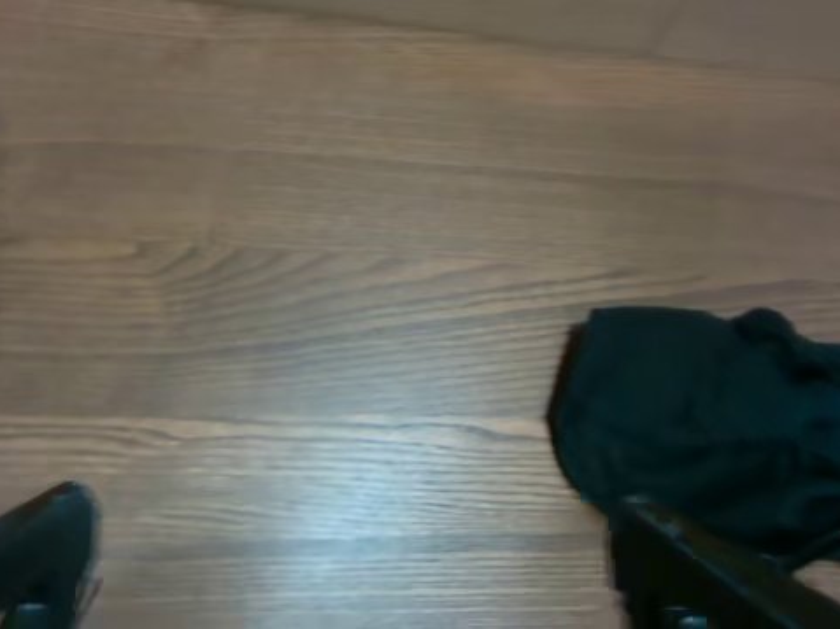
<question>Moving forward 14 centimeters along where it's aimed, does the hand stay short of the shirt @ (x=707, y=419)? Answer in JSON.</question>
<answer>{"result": true}</answer>
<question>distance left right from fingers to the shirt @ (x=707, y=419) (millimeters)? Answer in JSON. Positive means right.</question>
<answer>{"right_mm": 233}</answer>
